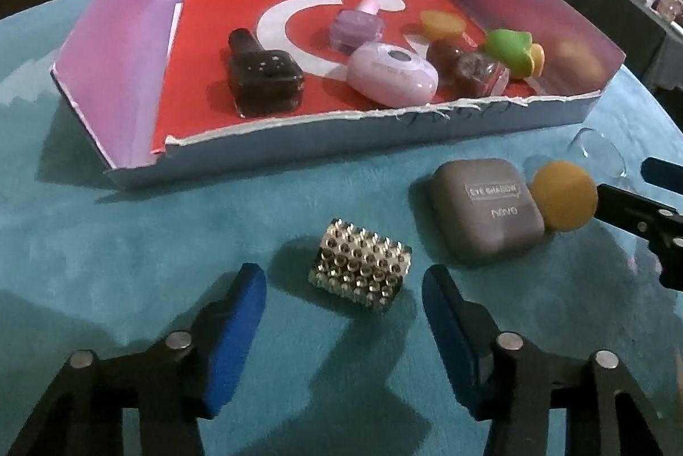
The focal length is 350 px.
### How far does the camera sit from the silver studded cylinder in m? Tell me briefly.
Approximately 0.112 meters.

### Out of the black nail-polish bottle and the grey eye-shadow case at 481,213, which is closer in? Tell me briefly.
Going with the grey eye-shadow case.

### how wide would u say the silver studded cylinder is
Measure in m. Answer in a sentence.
It measures about 0.030 meters.

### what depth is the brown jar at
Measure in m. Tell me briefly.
0.194 meters or so.

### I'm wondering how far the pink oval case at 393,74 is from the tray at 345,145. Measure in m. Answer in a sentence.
I'd say 0.050 meters.

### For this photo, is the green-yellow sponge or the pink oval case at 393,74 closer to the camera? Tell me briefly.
The pink oval case, by the look of it.

